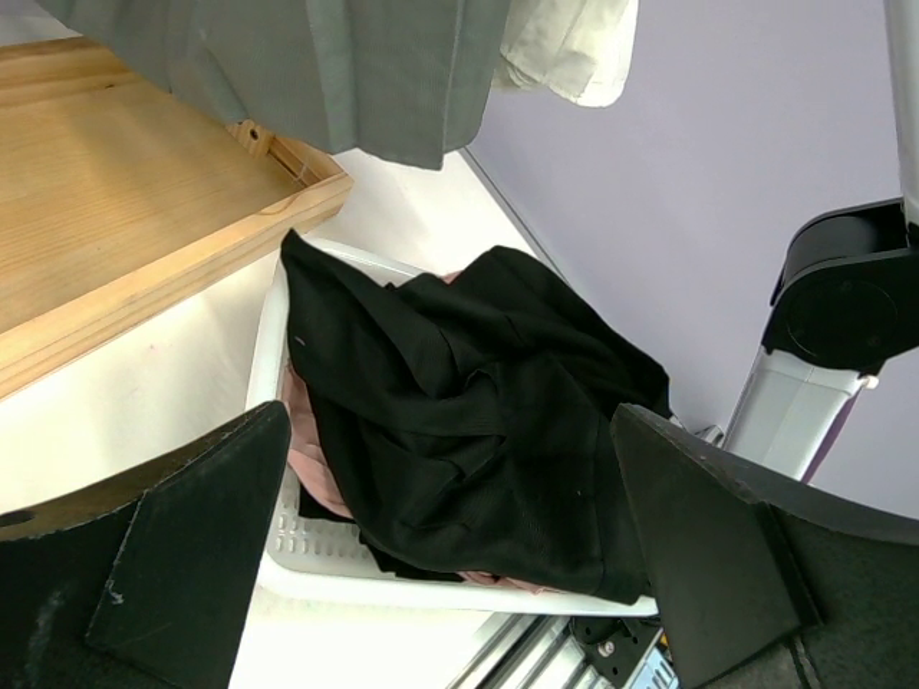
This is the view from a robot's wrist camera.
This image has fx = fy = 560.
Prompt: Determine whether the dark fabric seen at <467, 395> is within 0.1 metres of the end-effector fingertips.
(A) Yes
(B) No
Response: B

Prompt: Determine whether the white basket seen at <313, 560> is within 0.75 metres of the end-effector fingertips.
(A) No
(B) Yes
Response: B

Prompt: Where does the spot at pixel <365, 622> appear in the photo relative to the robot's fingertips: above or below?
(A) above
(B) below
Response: B

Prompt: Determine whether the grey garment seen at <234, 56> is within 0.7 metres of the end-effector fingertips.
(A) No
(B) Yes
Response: B

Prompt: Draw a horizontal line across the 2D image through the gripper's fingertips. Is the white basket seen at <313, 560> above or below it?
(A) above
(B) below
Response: B

